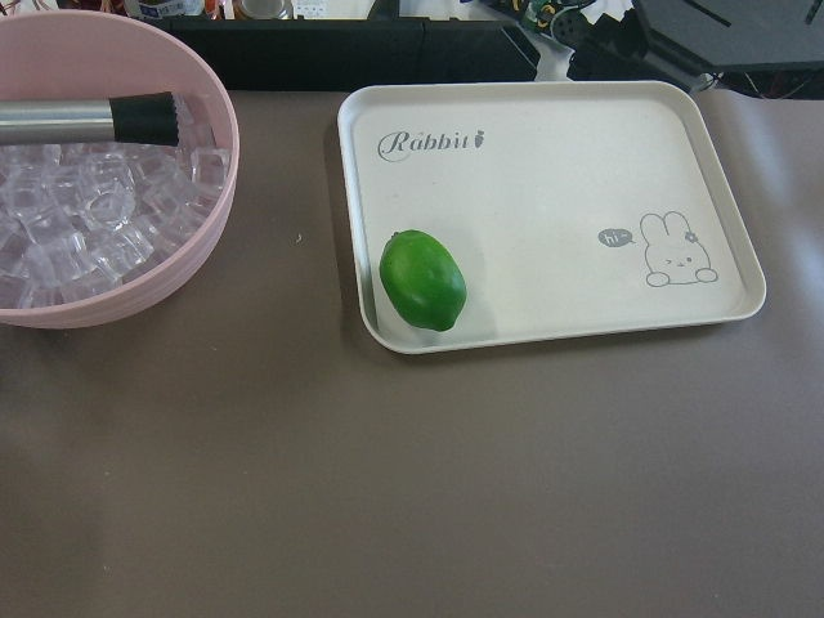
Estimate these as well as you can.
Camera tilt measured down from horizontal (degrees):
66
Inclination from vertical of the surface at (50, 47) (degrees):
26
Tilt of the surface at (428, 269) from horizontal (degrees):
6
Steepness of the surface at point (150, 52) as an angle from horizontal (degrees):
63
